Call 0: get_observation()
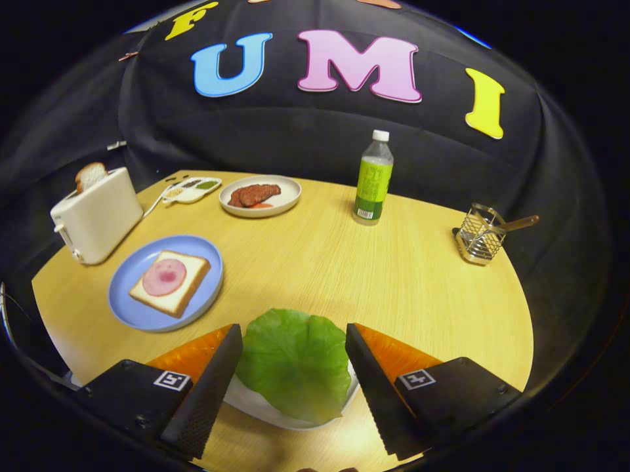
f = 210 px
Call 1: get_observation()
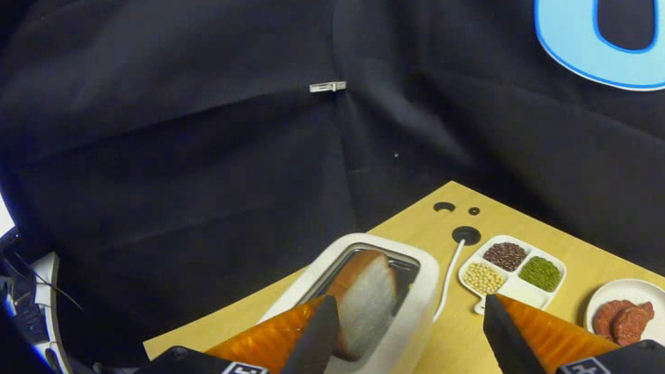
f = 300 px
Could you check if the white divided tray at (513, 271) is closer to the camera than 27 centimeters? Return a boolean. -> False
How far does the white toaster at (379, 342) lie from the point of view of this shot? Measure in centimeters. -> 20.3 centimeters.
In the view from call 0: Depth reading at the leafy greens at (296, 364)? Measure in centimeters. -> 17.7 centimeters.
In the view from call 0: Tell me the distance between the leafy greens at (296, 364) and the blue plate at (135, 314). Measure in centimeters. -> 23.6 centimeters.
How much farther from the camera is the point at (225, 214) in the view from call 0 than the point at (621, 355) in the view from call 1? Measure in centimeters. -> 40.7 centimeters.
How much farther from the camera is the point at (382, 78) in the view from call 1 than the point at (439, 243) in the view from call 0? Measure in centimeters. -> 34.4 centimeters.
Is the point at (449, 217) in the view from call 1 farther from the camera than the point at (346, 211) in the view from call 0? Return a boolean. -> True
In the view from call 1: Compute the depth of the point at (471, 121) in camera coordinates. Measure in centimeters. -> 59.5 centimeters.
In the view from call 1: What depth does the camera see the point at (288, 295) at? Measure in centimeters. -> 26.3 centimeters.
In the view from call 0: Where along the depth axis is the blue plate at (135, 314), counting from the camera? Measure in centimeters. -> 20.3 centimeters.
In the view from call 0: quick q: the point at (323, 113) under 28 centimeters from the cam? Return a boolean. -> False
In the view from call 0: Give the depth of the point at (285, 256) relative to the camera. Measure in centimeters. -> 34.7 centimeters.
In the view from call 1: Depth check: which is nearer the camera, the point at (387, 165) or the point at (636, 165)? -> The point at (636, 165).
